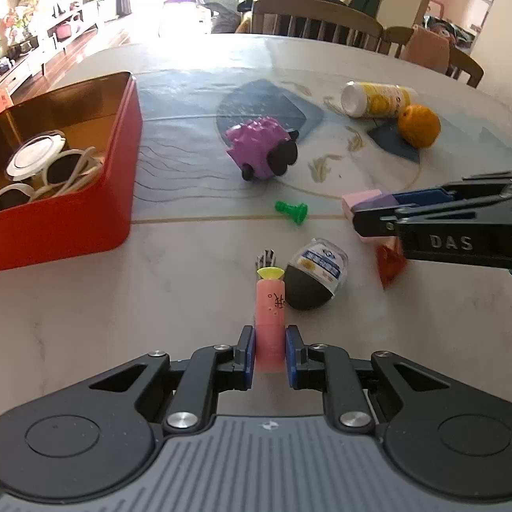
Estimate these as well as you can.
For the orange at pixel 420,125 to get to the pink tube, it must be dragged across the image to the left.
Sliding the orange at pixel 420,125 over to the pink tube would move it in the image in this vertical direction: down.
toward the orange at pixel 420,125, the camera-relative depth direction for the pink tube: farther
